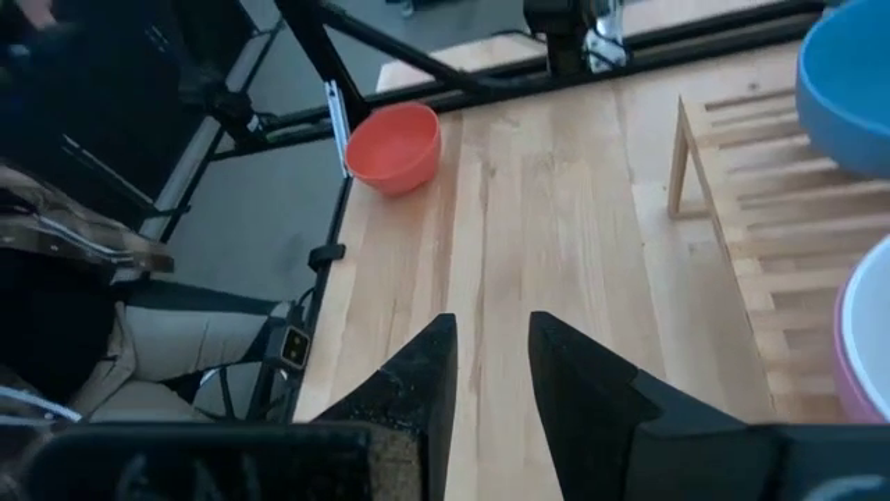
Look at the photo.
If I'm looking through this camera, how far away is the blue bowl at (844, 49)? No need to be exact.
about 12 in
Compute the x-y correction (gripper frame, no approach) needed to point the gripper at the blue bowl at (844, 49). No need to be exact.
11 in right / 3 in up
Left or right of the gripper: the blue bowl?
right
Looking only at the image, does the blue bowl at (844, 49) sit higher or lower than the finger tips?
higher
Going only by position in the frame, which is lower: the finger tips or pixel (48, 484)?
pixel (48, 484)
